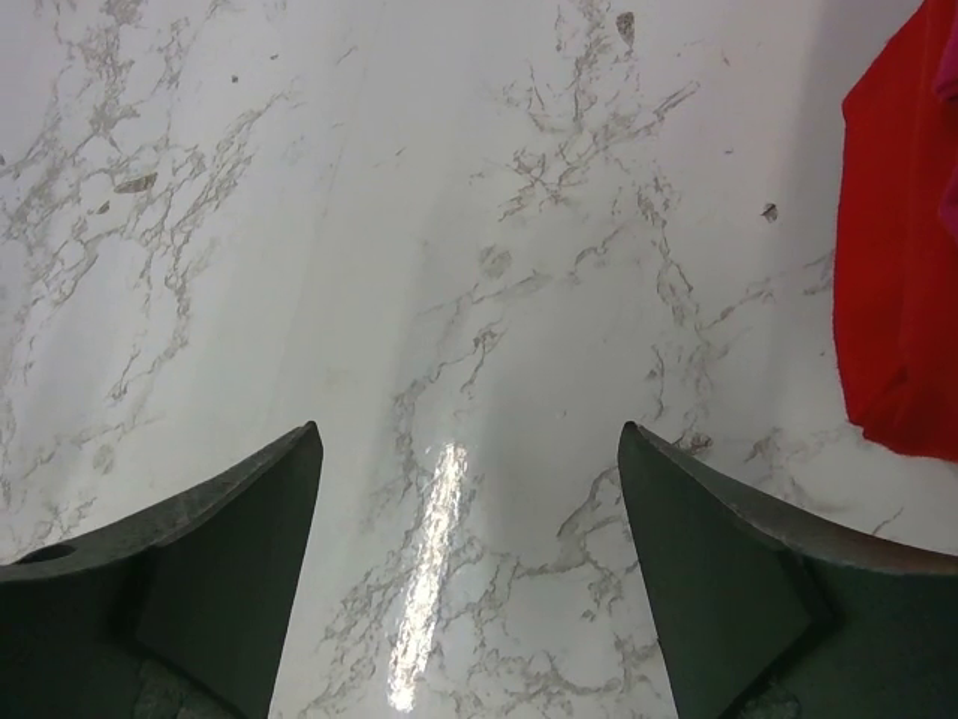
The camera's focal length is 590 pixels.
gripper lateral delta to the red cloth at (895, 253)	Right: 8.9 centimetres
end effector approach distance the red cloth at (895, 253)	1.3 centimetres
